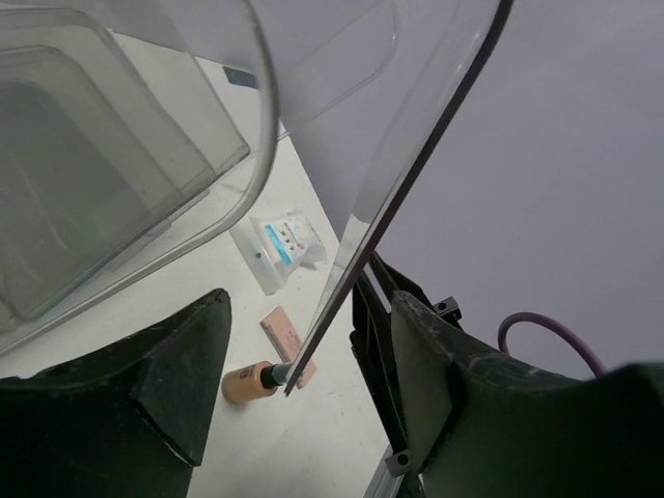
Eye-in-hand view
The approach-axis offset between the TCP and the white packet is 0.284 m.
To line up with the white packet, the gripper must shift left.
